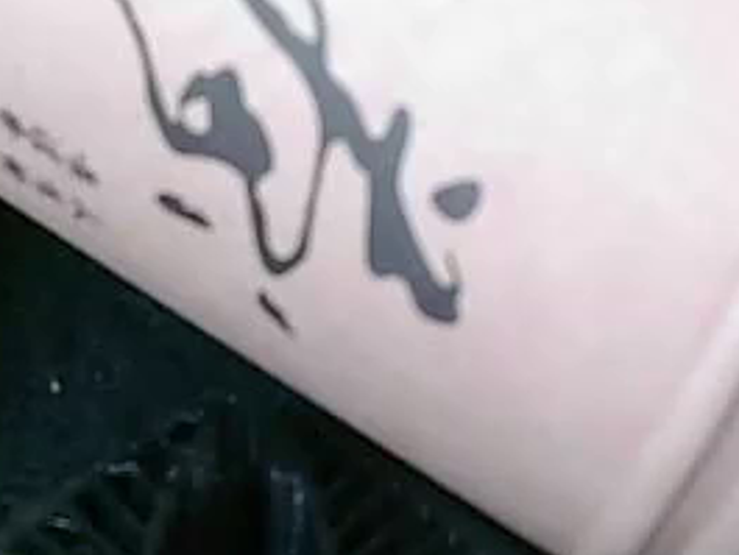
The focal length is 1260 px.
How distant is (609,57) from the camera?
74mm

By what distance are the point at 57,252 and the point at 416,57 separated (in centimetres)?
7.7

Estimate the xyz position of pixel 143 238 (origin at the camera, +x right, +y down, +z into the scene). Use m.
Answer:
(-0.017, -0.003, 0.094)

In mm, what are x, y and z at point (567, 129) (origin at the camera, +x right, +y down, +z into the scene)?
(12, -9, 75)

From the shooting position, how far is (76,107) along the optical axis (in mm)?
90

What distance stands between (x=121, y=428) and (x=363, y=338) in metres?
0.062

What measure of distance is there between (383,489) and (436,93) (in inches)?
1.70

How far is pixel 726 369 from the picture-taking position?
0.243 feet

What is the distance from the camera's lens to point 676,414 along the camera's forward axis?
0.077 m

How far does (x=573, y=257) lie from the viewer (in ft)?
0.251

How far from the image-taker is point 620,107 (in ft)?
0.244

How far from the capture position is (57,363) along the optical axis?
5.59 inches

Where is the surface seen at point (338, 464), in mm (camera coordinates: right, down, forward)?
(-3, 17, 114)

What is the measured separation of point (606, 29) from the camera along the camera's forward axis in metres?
0.074

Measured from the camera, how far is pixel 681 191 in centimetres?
7.4
